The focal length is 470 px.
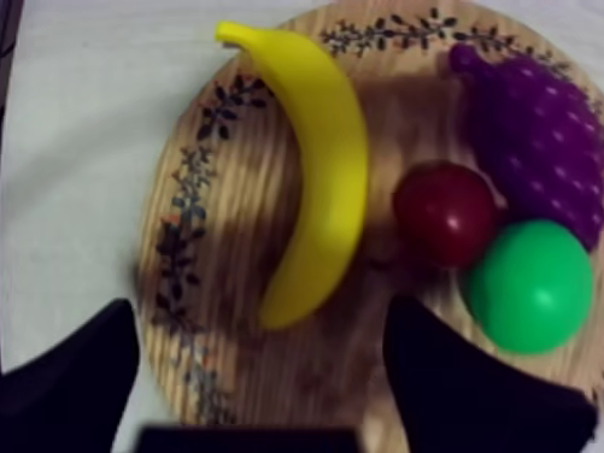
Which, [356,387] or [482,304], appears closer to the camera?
[482,304]

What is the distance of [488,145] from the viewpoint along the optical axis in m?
0.208

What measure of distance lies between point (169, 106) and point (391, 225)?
13.0 cm

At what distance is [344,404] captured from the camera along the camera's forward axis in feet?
0.767

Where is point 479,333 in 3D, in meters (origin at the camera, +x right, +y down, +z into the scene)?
(0.096, 0.057, 0.237)

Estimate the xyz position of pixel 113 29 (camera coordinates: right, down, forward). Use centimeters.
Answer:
(-10.4, -11.1, 23.1)

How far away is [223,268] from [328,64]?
0.109 metres

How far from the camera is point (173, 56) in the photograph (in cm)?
23.3

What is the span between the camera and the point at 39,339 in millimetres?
231

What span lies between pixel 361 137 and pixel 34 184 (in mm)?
178

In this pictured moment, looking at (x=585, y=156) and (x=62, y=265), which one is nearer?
(x=585, y=156)

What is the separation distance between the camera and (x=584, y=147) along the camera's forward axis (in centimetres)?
19.4

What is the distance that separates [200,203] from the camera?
0.225 m

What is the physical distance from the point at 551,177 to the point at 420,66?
0.090 m

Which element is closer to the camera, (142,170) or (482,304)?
(482,304)

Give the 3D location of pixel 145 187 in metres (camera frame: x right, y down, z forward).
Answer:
(-0.081, -0.020, 0.233)

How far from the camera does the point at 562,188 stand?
198mm

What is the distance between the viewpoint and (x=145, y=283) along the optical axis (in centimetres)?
22.1

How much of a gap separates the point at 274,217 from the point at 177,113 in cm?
7.4

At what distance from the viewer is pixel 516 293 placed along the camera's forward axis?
0.190 metres

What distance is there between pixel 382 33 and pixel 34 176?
20.6 cm
